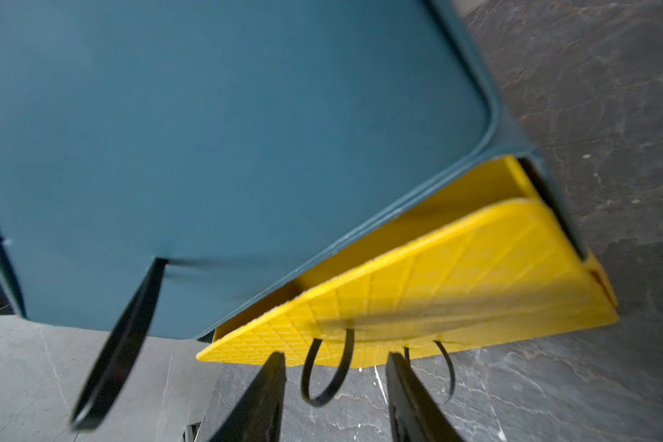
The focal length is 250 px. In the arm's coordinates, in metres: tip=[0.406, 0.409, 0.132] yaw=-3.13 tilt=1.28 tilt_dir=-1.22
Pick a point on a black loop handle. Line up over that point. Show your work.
Black loop handle: at (438, 343)
Spot straight below the gripper: (486, 391)
Offset right in the picture: about -0.004 m
Offset up in the picture: about 0.020 m
Picture right, in the arm's axes = (cos(yaw), sin(yaw)) = (cos(-3.13), sin(-3.13)) = (-1.000, -0.012)
Picture up, in the arm's axes = (-sin(yaw), cos(yaw)) = (0.012, -1.000)
Move = offset right * picture right + offset up * picture up = -0.004 * (-1.000, -0.012) + 0.020 * (0.012, -1.000) = (0.004, -0.020) m
New position = tip + move = (0.406, 0.409) + (0.004, -0.020) = (0.410, 0.389) m
Length of the move = sqrt(0.004^2 + (-0.020)^2) = 0.02040 m
Lined up before moving (within 0.02 m)? 0.02040 >= 0.02, so no
